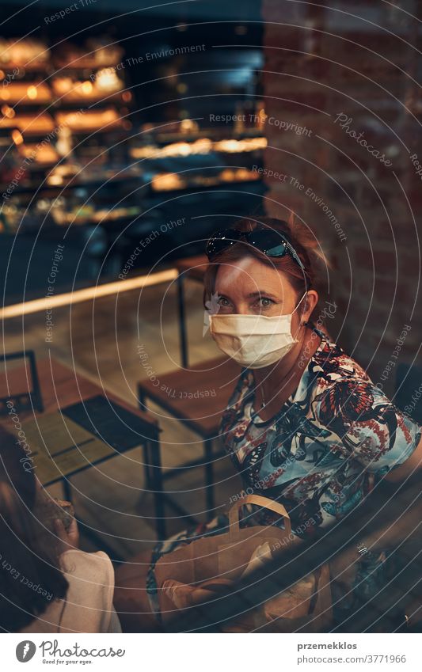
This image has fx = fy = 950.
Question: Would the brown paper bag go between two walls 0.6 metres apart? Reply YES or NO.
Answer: YES

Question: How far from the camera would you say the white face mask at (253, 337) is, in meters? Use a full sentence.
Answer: The white face mask at (253, 337) appears at a camera distance of 1.58 metres.

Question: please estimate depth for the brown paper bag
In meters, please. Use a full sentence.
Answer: In this image, the depth of the brown paper bag is roughly 1.61 metres.

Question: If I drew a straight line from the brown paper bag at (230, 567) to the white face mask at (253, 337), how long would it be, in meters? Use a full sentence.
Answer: A string stretched from the brown paper bag at (230, 567) to the white face mask at (253, 337) would measure 0.39 metres.

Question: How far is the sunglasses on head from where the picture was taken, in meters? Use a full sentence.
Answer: The camera sees the sunglasses on head at a depth of 1.56 metres.

